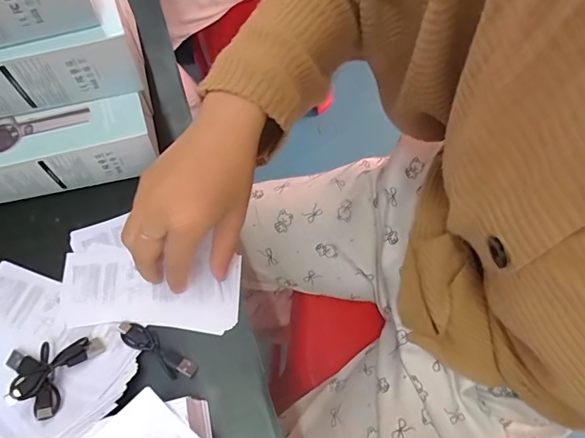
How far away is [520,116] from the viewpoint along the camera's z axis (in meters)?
0.250

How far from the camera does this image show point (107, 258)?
13.41 inches

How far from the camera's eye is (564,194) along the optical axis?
0.779ft

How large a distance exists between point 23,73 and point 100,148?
0.222 feet

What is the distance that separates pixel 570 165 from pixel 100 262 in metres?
0.327

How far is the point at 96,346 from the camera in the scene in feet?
0.997

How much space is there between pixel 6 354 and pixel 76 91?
0.643ft

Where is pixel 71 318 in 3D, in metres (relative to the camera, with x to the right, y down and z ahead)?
(-0.167, 0.075, 0.318)

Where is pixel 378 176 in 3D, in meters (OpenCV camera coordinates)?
(0.106, -0.052, 0.528)

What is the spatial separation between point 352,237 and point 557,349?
262mm

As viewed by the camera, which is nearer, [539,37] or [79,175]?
[539,37]

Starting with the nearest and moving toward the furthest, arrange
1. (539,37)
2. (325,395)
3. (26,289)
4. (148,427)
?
(539,37)
(148,427)
(26,289)
(325,395)

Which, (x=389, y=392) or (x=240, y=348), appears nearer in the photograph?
(x=240, y=348)

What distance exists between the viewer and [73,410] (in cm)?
27.2

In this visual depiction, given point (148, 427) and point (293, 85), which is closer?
point (148, 427)

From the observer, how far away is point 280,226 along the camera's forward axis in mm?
513

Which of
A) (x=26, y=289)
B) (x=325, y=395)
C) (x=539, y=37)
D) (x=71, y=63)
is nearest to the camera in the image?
(x=539, y=37)

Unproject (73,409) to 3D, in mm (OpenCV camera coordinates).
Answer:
(-142, 123, 272)

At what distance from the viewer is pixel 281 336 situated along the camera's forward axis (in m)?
0.689

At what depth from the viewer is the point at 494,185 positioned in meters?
0.279

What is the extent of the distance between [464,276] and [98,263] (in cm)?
32.1

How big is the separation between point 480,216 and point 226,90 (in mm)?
197

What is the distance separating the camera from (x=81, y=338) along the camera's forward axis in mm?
308
